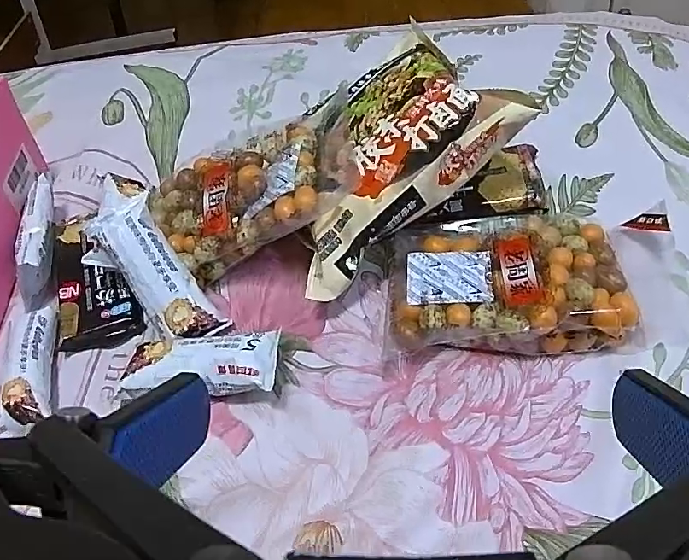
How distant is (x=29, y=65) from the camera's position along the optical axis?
1.377 metres

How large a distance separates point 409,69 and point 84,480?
0.370 meters

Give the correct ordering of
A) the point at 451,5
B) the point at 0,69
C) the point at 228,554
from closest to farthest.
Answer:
the point at 228,554
the point at 0,69
the point at 451,5

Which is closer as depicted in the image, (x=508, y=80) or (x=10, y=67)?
(x=508, y=80)

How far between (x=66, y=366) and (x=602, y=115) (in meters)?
0.437

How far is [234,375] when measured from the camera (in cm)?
33.5

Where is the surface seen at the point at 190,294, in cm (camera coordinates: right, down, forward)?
(-9.2, 0.9, 37.3)

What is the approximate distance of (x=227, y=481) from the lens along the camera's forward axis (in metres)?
0.324

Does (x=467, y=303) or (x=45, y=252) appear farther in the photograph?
(x=45, y=252)

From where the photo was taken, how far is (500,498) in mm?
301

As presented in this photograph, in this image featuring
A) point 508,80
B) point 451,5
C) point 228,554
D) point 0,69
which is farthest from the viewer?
point 451,5

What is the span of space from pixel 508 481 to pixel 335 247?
0.538ft

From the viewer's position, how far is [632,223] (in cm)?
38.2

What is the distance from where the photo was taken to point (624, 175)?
0.423 m

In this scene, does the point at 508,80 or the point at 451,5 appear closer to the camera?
the point at 508,80

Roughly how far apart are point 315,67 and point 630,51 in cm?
29.9

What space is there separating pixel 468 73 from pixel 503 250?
0.220 m

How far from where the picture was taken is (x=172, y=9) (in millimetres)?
1579

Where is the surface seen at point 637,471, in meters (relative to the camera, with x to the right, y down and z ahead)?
(0.150, 0.103, 0.297)

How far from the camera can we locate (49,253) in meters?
0.424

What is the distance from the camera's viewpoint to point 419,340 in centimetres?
35.2

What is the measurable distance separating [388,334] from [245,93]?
0.933 feet

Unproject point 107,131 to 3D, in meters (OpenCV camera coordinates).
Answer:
(-0.216, -0.130, 0.535)
